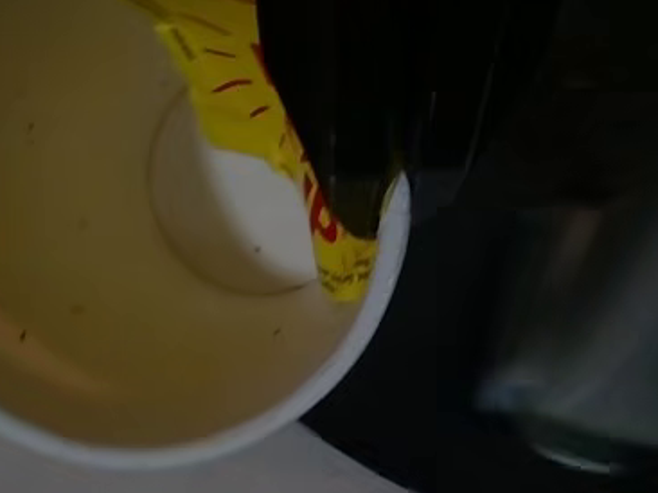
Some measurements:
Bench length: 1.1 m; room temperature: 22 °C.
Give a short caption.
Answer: Yellow wrapper inside a paper cup
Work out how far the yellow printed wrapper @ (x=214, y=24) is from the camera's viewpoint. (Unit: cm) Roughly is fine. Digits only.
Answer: 10
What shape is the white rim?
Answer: Round, like a circle
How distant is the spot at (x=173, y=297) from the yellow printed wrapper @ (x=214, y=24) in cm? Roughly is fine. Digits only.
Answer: 8
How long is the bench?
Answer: The bench is 1.1 m long.
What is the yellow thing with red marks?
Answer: A printed wrapper
